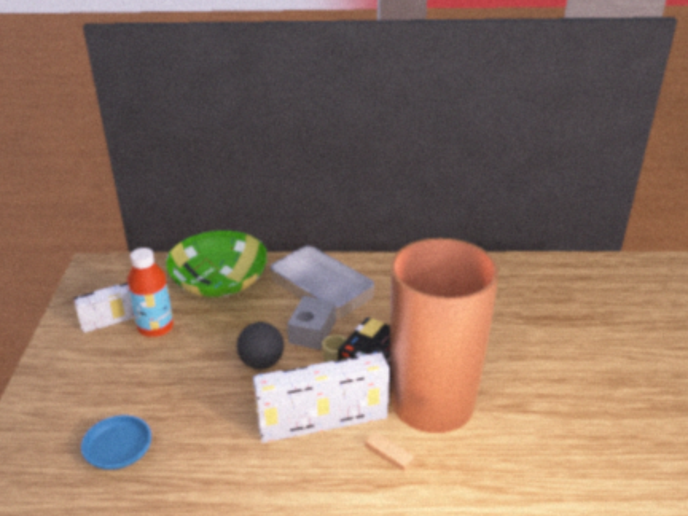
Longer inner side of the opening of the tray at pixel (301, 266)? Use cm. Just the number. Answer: 15.1
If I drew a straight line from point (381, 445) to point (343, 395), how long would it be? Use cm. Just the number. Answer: 7.6
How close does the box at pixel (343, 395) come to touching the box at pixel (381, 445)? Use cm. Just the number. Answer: 3.0
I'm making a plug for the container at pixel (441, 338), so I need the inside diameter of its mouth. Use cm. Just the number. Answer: 11.5
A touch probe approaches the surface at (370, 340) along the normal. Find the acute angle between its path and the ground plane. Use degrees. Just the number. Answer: 90
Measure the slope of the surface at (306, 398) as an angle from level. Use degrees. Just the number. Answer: 90
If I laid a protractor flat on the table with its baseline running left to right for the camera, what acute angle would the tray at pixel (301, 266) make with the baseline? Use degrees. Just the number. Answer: 45
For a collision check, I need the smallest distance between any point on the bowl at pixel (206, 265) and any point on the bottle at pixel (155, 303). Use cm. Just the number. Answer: 2.8
